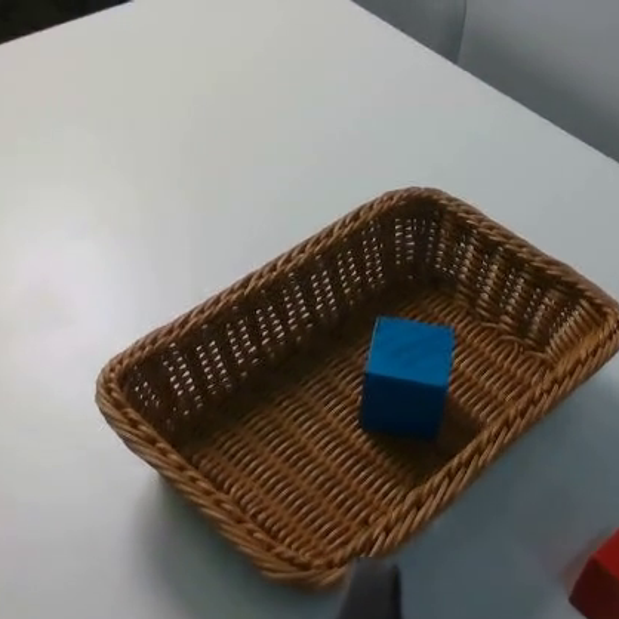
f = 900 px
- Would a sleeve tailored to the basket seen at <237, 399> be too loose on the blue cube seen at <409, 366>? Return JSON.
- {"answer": "yes"}
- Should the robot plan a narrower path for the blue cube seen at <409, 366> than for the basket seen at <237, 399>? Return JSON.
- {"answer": "yes"}
